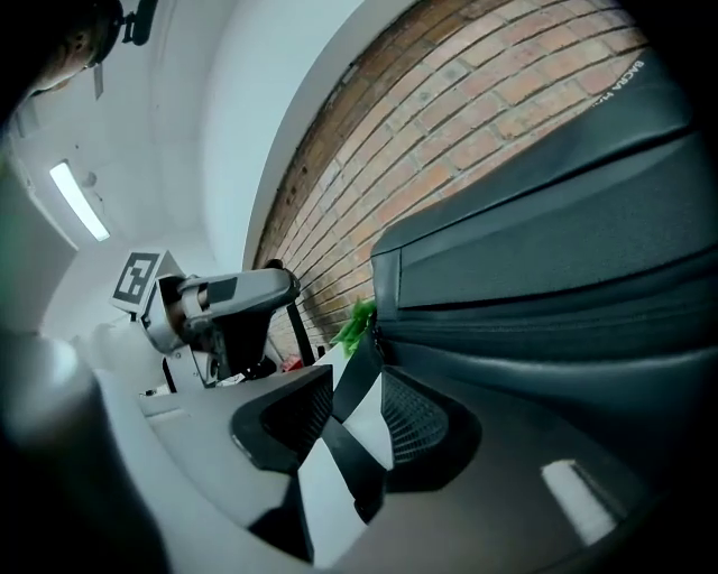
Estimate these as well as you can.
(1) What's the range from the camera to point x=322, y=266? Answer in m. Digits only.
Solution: 0.730
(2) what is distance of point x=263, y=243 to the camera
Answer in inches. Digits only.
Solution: 41.8
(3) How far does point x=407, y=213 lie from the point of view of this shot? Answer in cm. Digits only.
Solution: 40.7
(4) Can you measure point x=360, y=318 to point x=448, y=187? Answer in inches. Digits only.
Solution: 14.0
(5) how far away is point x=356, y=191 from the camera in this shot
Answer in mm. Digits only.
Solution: 473
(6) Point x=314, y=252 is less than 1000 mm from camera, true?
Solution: yes
